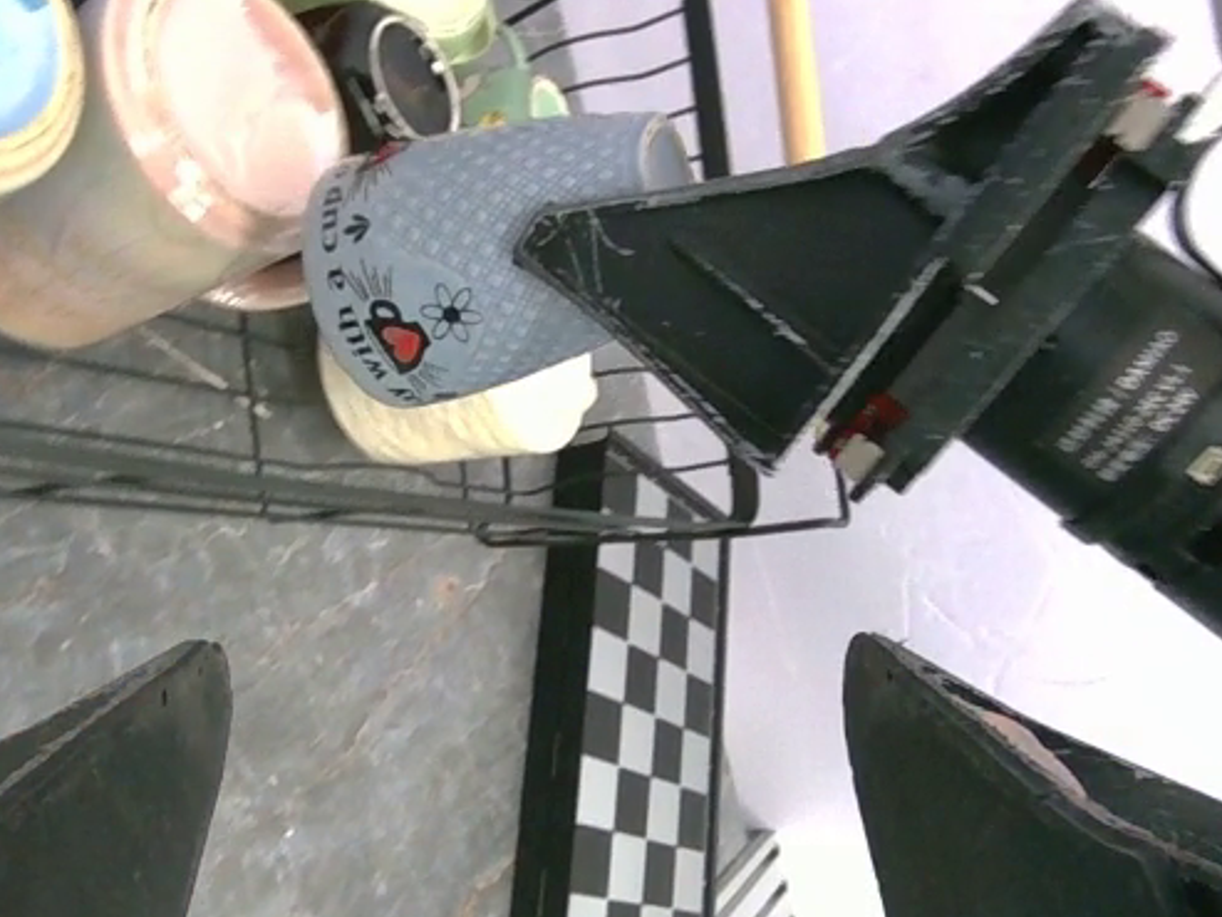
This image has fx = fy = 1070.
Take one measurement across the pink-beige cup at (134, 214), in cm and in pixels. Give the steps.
Real size ≈ 13.6 cm
Edge pixels: (47, 349), (274, 0)
Size in the image = √((274 − 47)² + (349 − 0)²) = 416 px
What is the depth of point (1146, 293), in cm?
20.9
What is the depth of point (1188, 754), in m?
0.655
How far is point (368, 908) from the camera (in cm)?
48.4
